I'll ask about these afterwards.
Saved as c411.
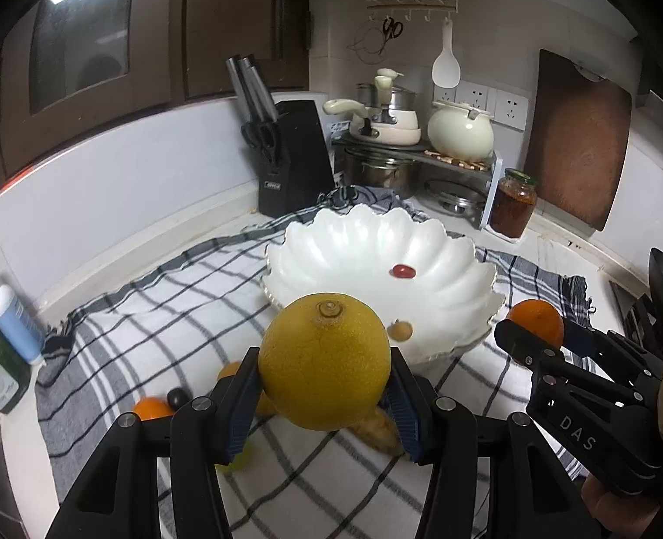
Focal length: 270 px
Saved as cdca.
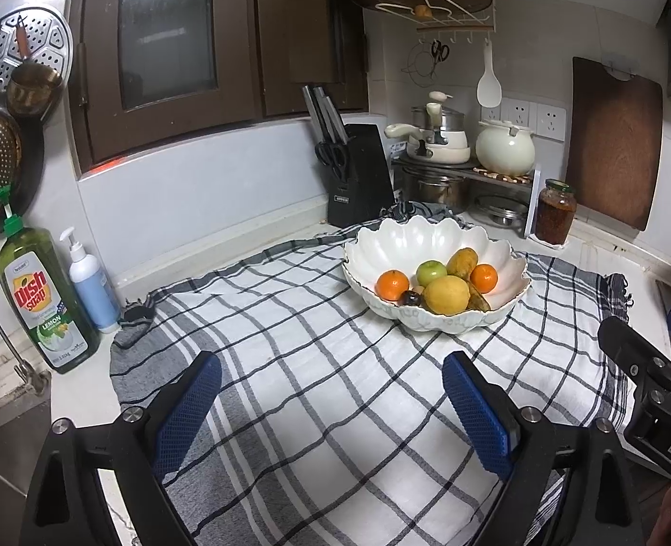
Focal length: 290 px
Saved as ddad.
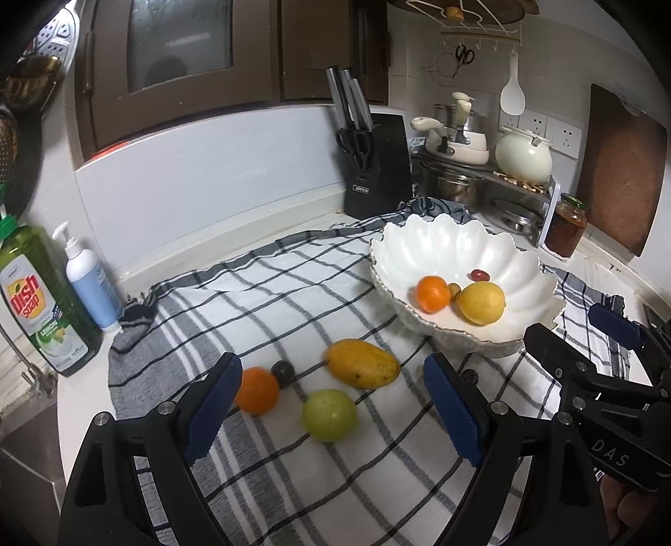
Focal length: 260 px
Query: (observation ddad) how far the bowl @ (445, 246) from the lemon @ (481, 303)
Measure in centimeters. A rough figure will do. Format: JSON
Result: {"value_cm": 17}
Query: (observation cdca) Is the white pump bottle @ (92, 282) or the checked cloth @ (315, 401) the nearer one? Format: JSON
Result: {"value": "checked cloth"}
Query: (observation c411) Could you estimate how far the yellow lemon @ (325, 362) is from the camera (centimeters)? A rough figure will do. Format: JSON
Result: {"value_cm": 8}
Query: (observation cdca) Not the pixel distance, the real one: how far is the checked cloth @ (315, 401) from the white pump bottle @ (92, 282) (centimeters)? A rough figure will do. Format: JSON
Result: {"value_cm": 38}
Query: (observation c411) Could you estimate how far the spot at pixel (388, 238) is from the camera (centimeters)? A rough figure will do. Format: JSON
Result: {"value_cm": 42}
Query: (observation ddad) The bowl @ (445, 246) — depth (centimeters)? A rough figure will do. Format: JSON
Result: {"value_cm": 41}
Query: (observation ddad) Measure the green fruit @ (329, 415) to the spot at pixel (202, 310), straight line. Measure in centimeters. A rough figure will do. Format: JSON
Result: {"value_cm": 25}
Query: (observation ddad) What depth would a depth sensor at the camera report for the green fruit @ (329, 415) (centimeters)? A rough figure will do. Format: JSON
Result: {"value_cm": 19}
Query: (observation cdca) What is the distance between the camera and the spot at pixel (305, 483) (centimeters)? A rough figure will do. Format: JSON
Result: {"value_cm": 22}
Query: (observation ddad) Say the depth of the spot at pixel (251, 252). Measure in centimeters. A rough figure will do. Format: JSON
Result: {"value_cm": 44}
